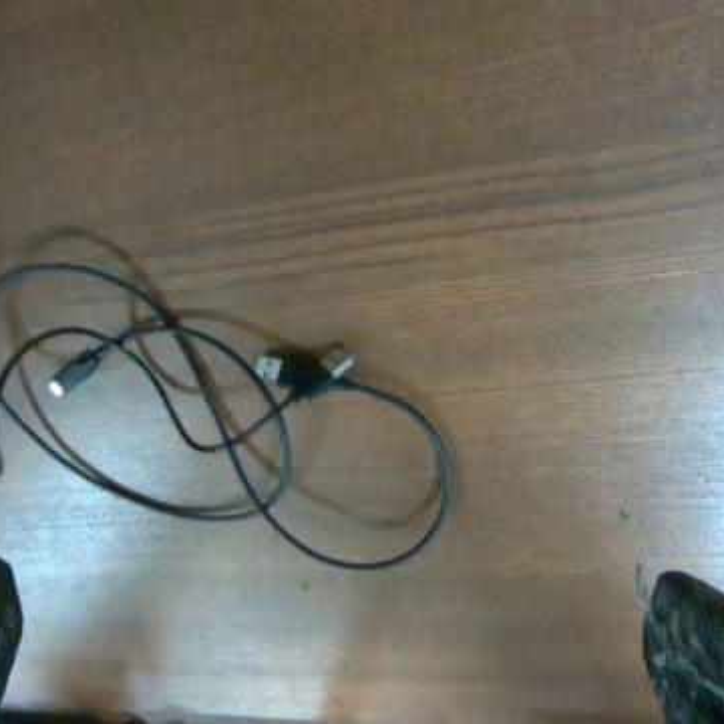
To line the gripper up with the small plug seen at (73,373), it needs to move 15.1 cm to the left.
The small plug seen at (73,373) lies at roughly 36.7 cm from the camera.
